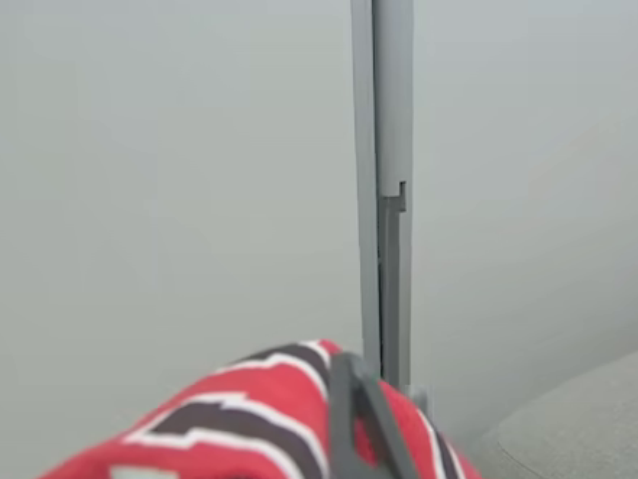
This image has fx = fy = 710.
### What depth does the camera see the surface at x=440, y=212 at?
~83.7 cm.

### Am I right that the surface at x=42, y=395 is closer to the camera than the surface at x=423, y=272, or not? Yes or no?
Yes.

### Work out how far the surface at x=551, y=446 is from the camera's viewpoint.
~54.1 cm.

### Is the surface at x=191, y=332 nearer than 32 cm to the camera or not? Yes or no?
No.

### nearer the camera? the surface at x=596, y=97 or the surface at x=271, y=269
The surface at x=271, y=269.

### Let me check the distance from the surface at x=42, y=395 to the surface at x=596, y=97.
~76.6 cm.

